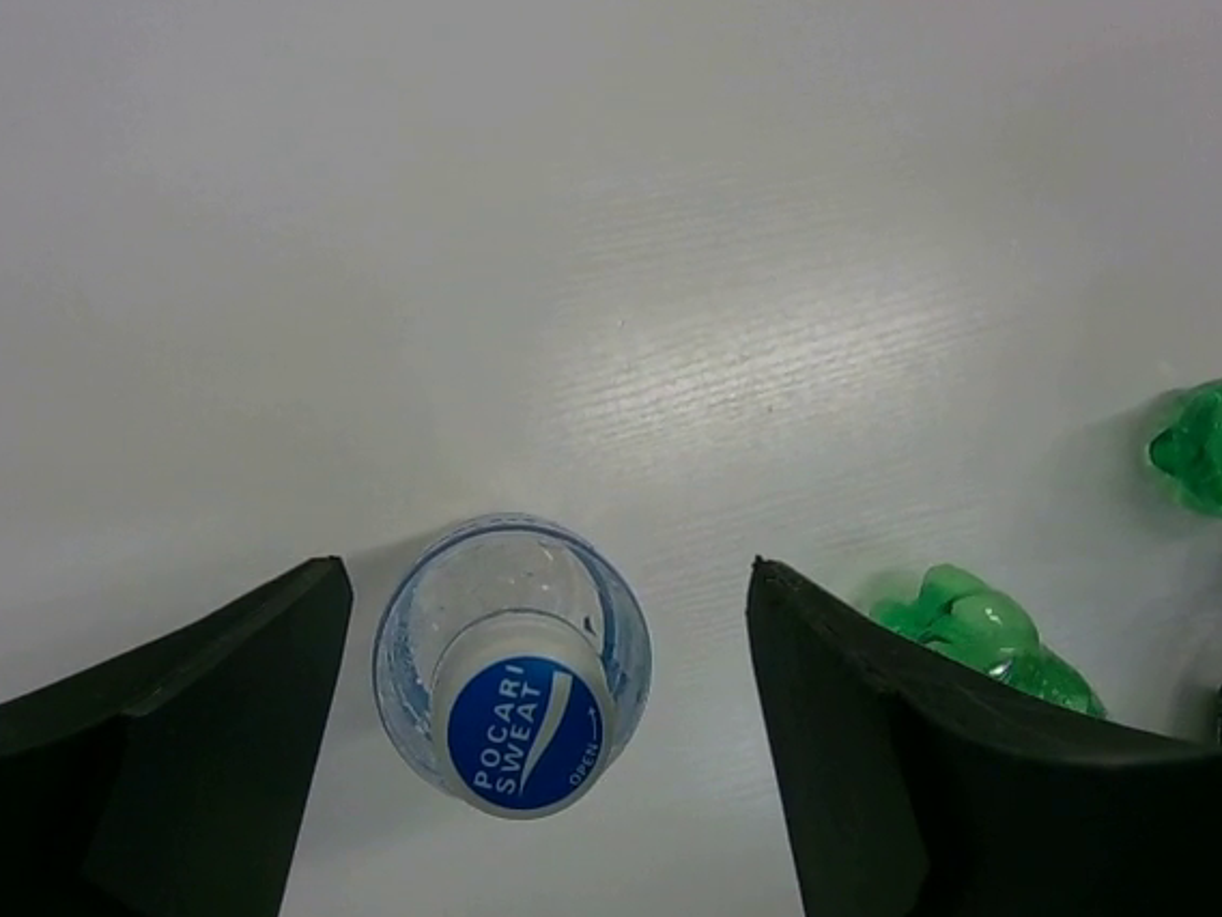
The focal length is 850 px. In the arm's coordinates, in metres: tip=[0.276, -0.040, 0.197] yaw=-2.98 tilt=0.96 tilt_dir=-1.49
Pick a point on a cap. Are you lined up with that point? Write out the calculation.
Cap: pixel (519, 696)
Spot straight below the gripper: (536, 575)
Error right in the picture ≈ -0.005 m
Error up in the picture ≈ -0.016 m
Picture right, in the arm's axes = (cos(yaw), sin(yaw)) = (cos(-2.98), sin(-2.98)) = (-0.987, -0.161)
Picture up, in the arm's axes = (-sin(yaw), cos(yaw)) = (0.161, -0.987)
Move = error right × picture right + error up × picture up = -0.005 × (-0.987, -0.161) + (-0.016) × (0.161, -0.987) = (0.002, 0.017) m
Target = tip + move = (0.276, -0.040) + (0.002, 0.017) = (0.278, -0.023) m
Distance to move = √(0.002² + 0.017²) = 0.017 m
Lined up (within 0.02 m)? 0.017 < 0.02, so yes
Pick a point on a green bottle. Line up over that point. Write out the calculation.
Green bottle: pixel (1203, 440)
Spot straight below the gripper: (536, 575)
Error right in the picture ≈ 0.286 m
Error up in the picture ≈ 0.047 m
Picture right, in the arm's axes = (cos(yaw), sin(yaw)) = (cos(-2.98), sin(-2.98)) = (-0.987, -0.161)
Picture up, in the arm's axes = (-sin(yaw), cos(yaw)) = (0.161, -0.987)
Move = error right × picture right + error up × picture up = 0.286 × (-0.987, -0.161) + 0.047 × (0.161, -0.987) = (-0.275, -0.092) m
Target = tip + move = (0.276, -0.040) + (-0.275, -0.092) = (0.001, -0.132) m
Distance to move = √((-0.275)² + (-0.092)²) = 0.290 m
Lined up before moving (within 0.02 m)? 0.290 ≥ 0.02, so no
